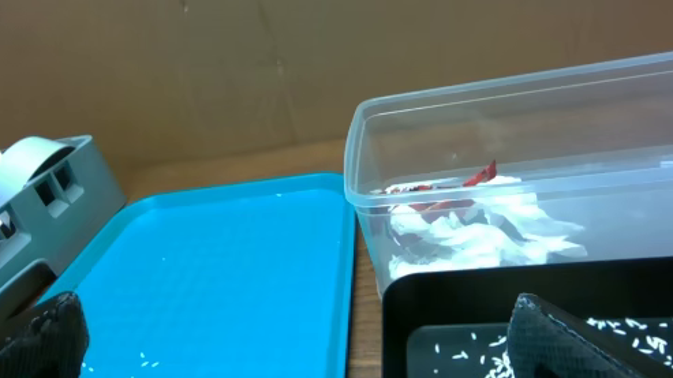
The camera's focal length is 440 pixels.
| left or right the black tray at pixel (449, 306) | right |
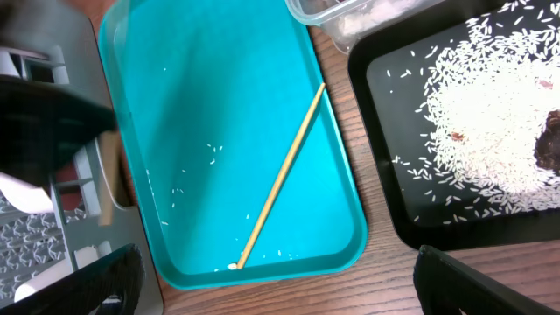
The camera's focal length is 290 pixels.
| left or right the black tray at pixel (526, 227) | right |
